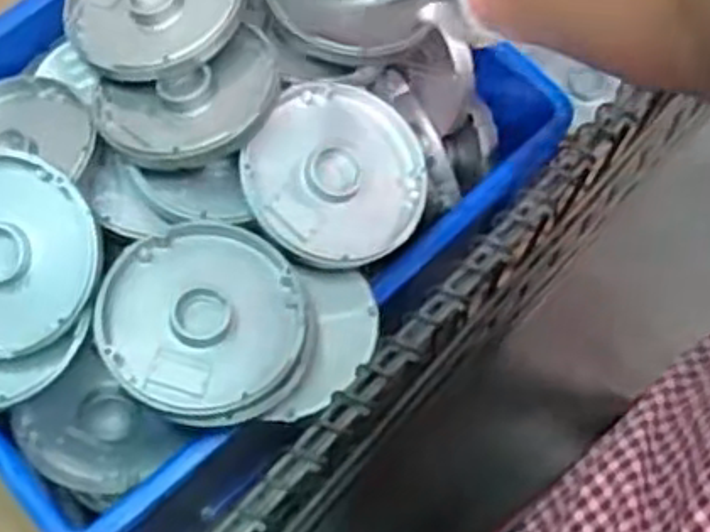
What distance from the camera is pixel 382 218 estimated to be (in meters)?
0.737

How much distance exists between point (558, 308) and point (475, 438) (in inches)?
7.46

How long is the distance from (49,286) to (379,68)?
30.4 centimetres

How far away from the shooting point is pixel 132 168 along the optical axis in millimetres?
716

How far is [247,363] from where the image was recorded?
67.6cm

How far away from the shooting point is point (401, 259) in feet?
2.466

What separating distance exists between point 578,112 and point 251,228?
303 mm

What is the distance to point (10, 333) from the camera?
26.62 inches

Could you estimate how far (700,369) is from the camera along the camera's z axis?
46.1cm

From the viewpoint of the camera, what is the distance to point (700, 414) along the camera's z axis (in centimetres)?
43.0

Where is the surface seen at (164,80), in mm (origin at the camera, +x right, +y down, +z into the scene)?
(-143, -139, 725)

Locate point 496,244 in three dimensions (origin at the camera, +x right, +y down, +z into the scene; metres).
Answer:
(0.100, -0.017, 0.708)

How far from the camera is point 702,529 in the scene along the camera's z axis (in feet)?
1.257

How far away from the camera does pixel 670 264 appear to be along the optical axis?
1210 mm

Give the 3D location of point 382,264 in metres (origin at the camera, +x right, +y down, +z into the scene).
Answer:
(0.020, -0.003, 0.753)
